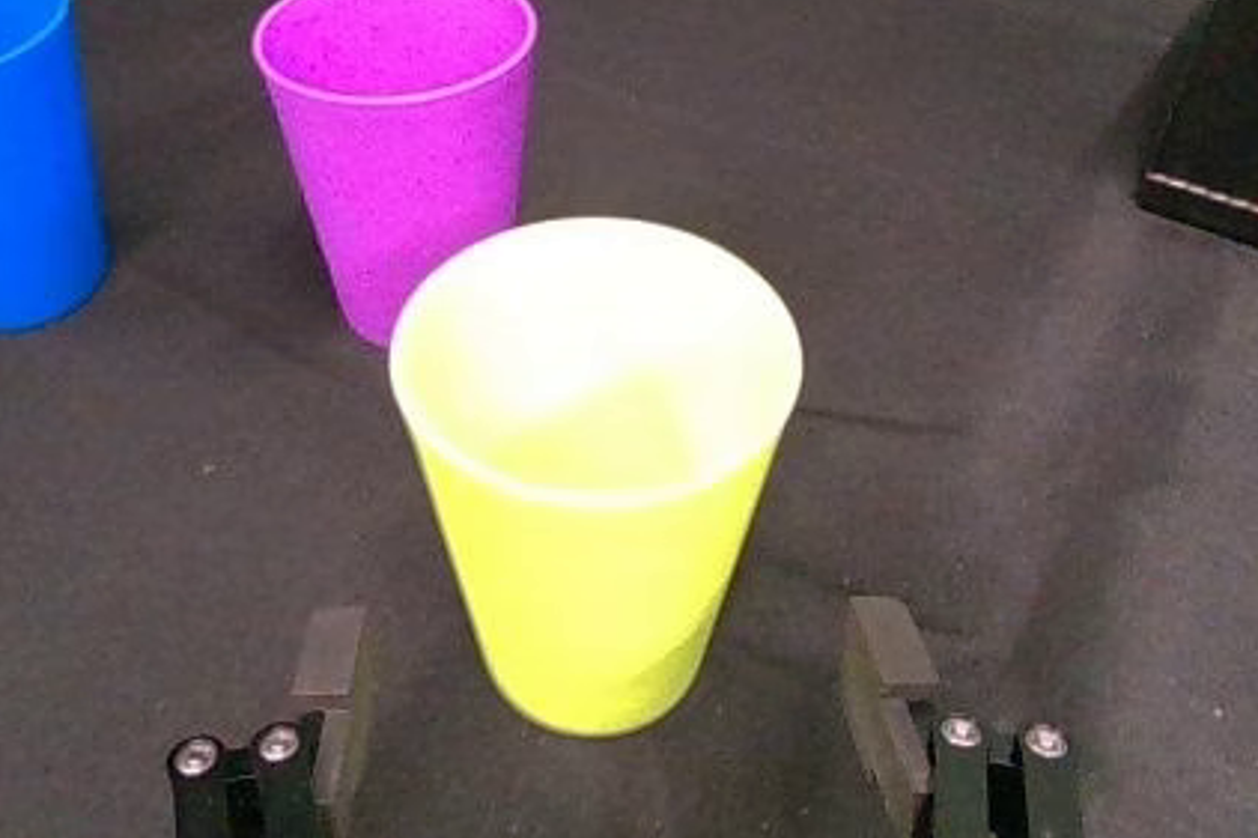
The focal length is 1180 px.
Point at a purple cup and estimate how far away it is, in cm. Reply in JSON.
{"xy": [397, 67], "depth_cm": 30.2}
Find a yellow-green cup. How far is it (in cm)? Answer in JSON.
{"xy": [591, 371], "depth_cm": 22.1}
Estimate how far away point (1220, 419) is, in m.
0.28
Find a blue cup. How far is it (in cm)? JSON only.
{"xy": [1, 177], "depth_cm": 27.5}
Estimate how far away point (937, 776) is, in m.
0.15
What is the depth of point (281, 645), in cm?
23.7
